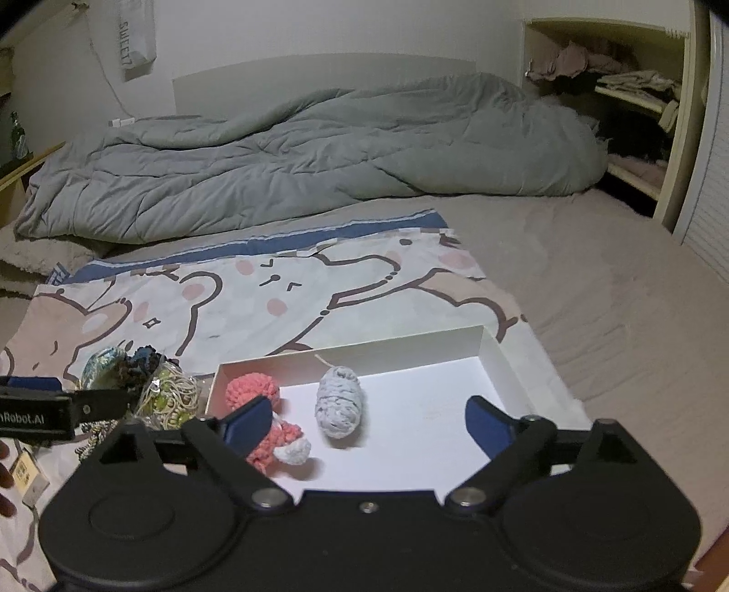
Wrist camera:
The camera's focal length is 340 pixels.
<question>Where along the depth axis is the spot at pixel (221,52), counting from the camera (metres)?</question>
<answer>Looks like 0.859 metres.</answer>
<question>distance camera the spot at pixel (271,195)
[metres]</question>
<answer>It's 0.750 metres away.</answer>
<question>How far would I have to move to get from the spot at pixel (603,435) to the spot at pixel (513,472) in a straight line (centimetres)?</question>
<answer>About 3.3 centimetres, straight-line.</answer>
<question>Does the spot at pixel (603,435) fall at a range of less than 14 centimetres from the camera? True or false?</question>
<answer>true</answer>
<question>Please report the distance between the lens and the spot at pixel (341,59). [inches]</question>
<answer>38.6 inches from the camera.</answer>
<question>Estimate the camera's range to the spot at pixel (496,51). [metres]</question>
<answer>Roughly 1.021 metres.</answer>
